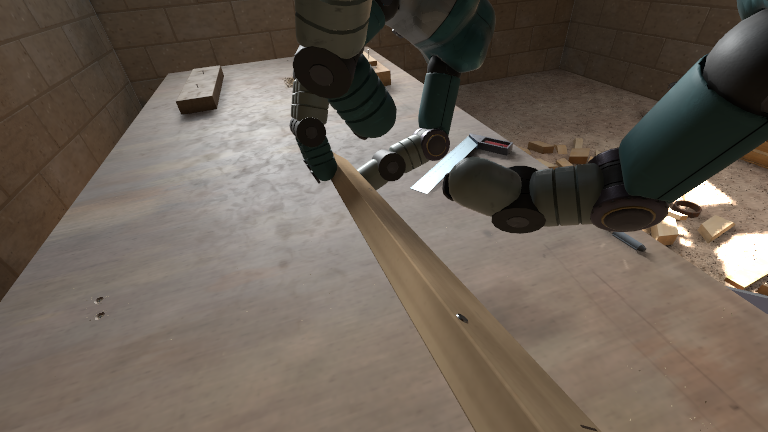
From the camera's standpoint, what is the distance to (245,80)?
4.124ft

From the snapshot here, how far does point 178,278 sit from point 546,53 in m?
4.074

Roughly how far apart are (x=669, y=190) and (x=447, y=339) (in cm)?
12.8

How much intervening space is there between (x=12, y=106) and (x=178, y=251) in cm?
160.2

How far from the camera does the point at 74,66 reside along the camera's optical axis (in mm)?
1927

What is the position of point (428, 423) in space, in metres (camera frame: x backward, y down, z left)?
(-0.304, 0.185, -0.040)

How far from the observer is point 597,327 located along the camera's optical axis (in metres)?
0.369

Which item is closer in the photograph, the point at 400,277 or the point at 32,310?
the point at 400,277

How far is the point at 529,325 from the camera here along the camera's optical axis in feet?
1.235

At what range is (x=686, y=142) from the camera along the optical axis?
136 millimetres

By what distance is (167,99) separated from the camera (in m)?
1.130

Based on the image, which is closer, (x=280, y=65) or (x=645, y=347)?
(x=645, y=347)

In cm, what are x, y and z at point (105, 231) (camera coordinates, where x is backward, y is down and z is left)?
(-56.5, 2.6, 46.0)

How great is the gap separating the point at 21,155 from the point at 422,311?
1979mm

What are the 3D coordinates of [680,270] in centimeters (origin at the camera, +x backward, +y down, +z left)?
(-42.4, 6.8, -36.8)

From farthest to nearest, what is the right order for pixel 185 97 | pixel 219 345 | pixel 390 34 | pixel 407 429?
pixel 390 34 → pixel 185 97 → pixel 219 345 → pixel 407 429

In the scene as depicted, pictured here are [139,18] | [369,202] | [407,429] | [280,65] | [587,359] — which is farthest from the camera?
[139,18]

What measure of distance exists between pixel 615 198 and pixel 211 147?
834 millimetres

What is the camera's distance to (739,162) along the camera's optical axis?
201.0cm

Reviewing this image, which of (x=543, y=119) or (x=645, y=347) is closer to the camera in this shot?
(x=645, y=347)

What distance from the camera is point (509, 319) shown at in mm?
384

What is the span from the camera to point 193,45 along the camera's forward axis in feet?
8.522

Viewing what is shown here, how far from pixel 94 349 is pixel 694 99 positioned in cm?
54.9
